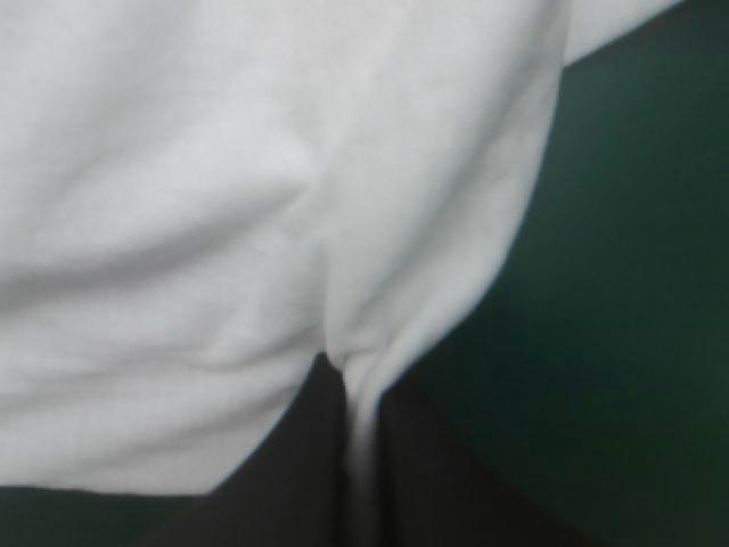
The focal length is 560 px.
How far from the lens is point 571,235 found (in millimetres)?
108

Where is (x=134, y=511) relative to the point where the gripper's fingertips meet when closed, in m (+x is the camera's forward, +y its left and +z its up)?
(0.001, 0.049, -0.025)

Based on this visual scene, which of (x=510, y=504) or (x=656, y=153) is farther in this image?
(x=656, y=153)

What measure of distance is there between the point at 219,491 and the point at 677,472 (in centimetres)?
10.1

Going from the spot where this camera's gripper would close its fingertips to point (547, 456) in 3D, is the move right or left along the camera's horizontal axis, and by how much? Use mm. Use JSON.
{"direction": "right", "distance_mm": 38}

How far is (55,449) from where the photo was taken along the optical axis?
0.114 m

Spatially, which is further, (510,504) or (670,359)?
(670,359)

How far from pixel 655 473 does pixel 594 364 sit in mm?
30

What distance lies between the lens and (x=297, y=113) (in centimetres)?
9.6

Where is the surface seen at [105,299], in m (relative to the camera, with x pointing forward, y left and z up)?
(0.104, 0.047, -0.010)

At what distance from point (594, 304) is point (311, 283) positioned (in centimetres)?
5.6

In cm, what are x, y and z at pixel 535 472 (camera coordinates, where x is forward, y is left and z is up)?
(12.0, -3.7, -4.8)

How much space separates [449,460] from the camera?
0.077 metres

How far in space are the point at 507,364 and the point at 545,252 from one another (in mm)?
24

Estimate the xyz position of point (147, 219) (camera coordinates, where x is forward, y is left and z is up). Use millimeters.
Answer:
(97, 37, 4)

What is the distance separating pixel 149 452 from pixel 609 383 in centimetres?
9.4

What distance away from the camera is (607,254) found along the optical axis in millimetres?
110

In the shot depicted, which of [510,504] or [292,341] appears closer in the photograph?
[510,504]

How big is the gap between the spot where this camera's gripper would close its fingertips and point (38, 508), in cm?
7.4

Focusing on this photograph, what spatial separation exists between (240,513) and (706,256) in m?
0.097

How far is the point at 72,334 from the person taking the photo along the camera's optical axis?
10.6 centimetres

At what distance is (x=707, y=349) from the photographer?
0.378 feet

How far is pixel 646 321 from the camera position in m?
0.113

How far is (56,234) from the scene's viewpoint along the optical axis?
9.8 centimetres

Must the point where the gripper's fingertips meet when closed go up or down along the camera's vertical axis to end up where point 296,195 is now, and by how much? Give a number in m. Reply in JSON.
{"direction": "up", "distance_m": 0.040}
